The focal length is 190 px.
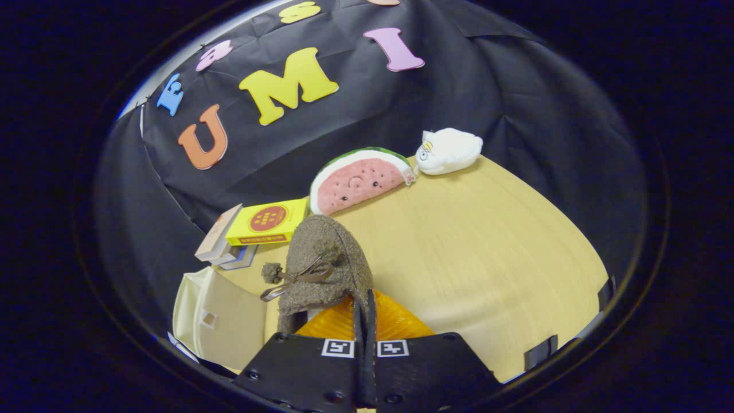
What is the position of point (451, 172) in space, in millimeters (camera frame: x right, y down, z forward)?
(242, -129, 524)

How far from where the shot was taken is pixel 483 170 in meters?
0.490

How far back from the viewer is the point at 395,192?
1.742ft

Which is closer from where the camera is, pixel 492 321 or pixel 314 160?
pixel 492 321

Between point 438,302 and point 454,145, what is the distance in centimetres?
42.3

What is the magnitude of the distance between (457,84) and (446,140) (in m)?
0.472

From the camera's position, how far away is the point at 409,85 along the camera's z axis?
577mm

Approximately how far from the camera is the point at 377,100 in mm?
609

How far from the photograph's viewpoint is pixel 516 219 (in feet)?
1.005

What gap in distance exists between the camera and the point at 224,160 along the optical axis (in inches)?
24.66

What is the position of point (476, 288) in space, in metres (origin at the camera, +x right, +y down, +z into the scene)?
(0.162, 0.142, 0.229)

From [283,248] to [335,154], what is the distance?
0.477 metres

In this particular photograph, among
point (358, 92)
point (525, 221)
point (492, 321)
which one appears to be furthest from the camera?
point (358, 92)

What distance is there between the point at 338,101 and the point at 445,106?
0.454m

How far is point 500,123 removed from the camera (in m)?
0.649

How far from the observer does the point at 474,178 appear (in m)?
0.469

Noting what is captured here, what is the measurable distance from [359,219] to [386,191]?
0.452ft

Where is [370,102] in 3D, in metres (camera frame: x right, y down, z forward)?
(-0.007, -0.481, 0.614)

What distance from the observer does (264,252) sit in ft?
1.561

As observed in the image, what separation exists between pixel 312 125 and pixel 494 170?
683 mm

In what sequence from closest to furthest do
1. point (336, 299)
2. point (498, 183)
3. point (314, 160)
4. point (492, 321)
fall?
point (336, 299)
point (492, 321)
point (498, 183)
point (314, 160)

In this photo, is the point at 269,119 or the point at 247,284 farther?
the point at 269,119

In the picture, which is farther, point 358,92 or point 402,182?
point 358,92
